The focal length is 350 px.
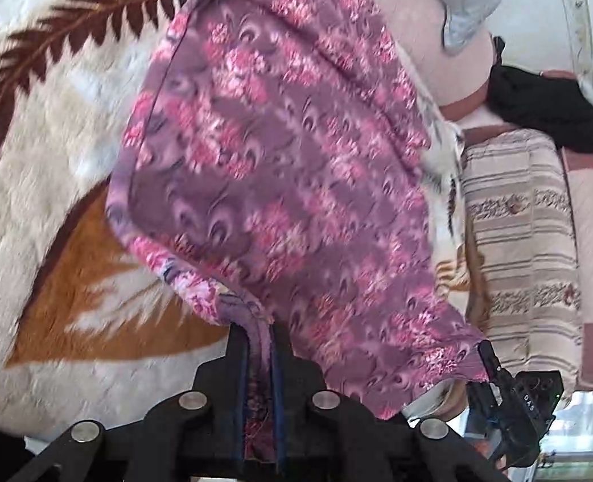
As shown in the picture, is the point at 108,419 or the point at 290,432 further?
the point at 108,419

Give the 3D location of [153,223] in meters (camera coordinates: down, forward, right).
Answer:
(-0.009, 0.167, -0.072)

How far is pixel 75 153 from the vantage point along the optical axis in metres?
0.137

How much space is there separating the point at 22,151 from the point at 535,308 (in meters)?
0.884

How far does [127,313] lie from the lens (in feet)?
0.509

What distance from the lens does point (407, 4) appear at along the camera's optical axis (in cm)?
56.5

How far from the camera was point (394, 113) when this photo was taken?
46.1 centimetres

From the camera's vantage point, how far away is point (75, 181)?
0.137m

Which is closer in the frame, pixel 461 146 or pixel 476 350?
pixel 476 350

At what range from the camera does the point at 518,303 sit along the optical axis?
0.696 metres

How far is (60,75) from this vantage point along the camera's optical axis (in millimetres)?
125

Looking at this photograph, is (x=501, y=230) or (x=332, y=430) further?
(x=501, y=230)

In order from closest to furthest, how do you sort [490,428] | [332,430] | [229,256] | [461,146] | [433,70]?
[332,430]
[229,256]
[490,428]
[433,70]
[461,146]

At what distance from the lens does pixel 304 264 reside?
26.1 centimetres

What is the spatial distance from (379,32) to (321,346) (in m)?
0.420

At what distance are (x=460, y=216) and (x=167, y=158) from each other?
781 millimetres

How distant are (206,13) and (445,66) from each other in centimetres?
70.3

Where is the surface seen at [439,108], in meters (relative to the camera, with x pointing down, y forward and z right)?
(-0.347, 0.831, 0.387)

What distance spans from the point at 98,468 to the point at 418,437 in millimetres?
71

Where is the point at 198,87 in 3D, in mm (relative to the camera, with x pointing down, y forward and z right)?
(-95, 194, -59)

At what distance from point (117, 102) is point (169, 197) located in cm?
6.0

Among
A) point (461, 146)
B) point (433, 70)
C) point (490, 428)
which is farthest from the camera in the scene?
point (461, 146)

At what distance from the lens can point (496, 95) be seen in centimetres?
80.0
